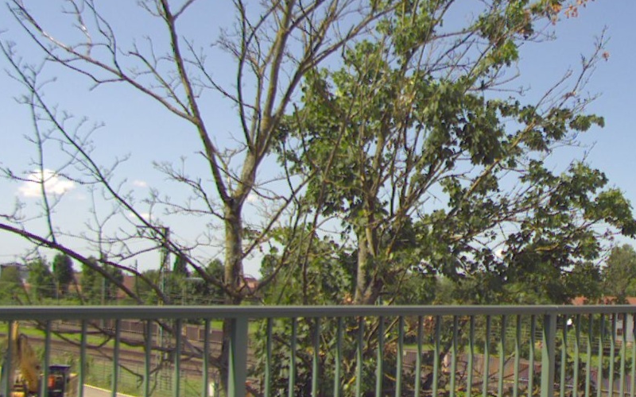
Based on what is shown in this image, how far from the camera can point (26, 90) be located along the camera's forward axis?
6.97 meters

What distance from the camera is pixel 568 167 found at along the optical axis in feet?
29.9

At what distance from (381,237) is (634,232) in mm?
3257

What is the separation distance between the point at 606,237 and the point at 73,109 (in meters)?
6.51

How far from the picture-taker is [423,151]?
8510 millimetres

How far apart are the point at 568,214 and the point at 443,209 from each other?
2.02 meters

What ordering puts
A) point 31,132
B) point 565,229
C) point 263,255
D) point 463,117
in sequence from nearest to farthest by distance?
1. point 31,132
2. point 463,117
3. point 565,229
4. point 263,255

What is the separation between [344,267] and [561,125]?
11.1ft

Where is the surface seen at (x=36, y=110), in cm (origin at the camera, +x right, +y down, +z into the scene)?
(-229, -67, 698)

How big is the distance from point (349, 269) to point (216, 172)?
2.82 m

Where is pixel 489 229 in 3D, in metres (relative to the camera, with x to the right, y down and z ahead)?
(1.95, 0.32, 8.78)

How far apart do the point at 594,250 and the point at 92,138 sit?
565 centimetres

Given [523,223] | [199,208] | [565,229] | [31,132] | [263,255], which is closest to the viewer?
[31,132]

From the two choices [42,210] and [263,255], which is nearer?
[42,210]

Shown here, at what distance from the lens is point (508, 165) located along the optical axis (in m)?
8.71

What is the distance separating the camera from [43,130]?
7530 millimetres

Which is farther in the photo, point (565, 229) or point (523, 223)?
point (523, 223)

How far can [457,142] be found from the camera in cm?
825

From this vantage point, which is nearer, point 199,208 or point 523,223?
point 199,208

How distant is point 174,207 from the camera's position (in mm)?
8677

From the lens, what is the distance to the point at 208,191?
29.1 feet

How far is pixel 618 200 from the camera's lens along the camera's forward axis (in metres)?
9.02

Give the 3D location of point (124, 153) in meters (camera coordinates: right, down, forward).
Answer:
(-1.72, -0.37, 7.48)
